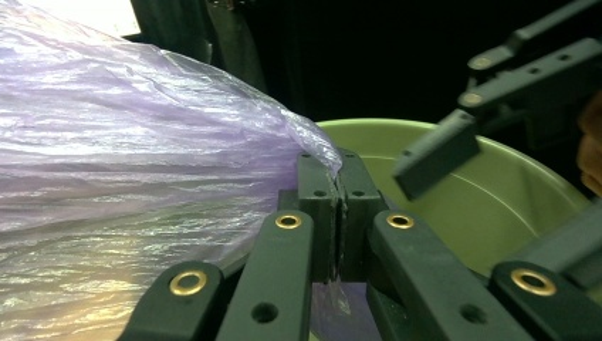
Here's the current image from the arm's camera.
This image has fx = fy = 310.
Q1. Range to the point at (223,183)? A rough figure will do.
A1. 5 inches.

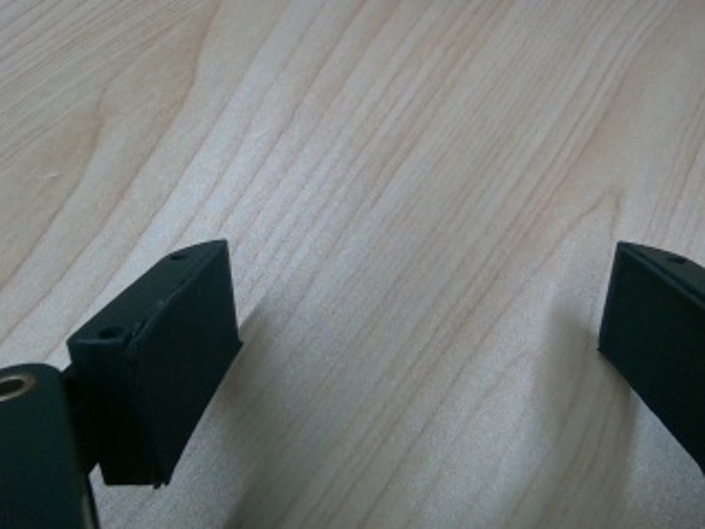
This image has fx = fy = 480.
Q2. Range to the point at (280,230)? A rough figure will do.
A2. 5 inches.

